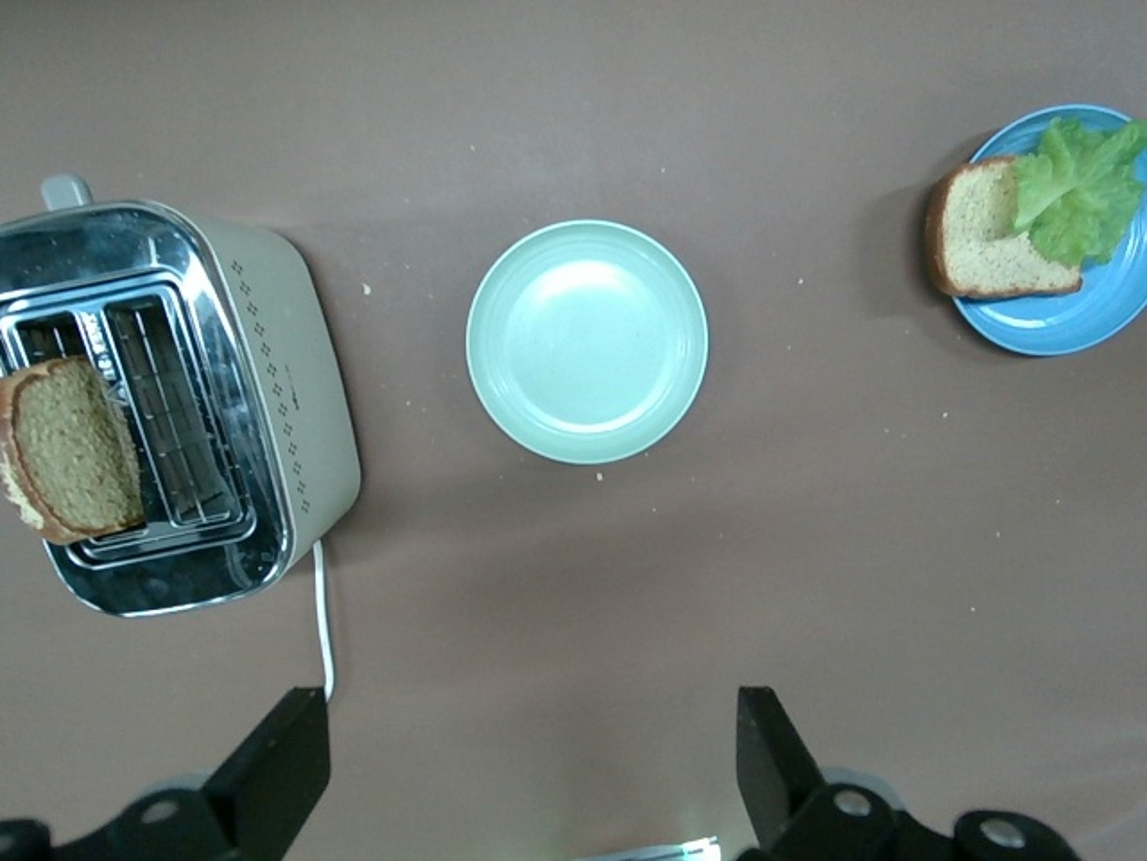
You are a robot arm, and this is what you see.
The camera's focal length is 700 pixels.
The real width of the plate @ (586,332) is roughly one hundred ninety-nine millimetres.
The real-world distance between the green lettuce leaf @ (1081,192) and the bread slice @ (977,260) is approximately ninety-four millimetres.
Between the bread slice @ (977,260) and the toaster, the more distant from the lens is the bread slice.
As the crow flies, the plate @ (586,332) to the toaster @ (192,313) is two hundred ninety-six millimetres.
